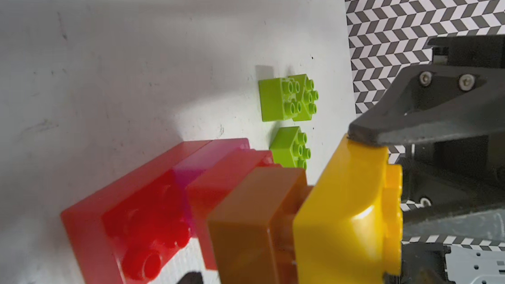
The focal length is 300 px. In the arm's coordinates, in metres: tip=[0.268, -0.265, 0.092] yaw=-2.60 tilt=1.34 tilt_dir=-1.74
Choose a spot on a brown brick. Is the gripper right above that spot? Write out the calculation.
Brown brick: pixel (252, 255)
Going straight down, the gripper lands at: (296, 278)
Error right in the image ≈ -0.020 m
Error up in the image ≈ 0.006 m
Image right, in the arm's axes = (cos(yaw), sin(yaw)) = (cos(-2.60), sin(-2.60)) = (-0.857, -0.516)
Image up, in the arm's axes = (-sin(yaw), cos(yaw)) = (0.516, -0.857)
Move = error right * image right + error up * image up = -0.020 * (-0.857, -0.516) + 0.006 * (0.516, -0.857) = (0.020, 0.005) m
Target = tip + move = (0.268, -0.265) + (0.020, 0.005) = (0.288, -0.260) m
Length of the move = sqrt(0.020^2 + 0.005^2) = 0.021 m
Lined up (within 0.02 m)? 0.021 >= 0.02, so no
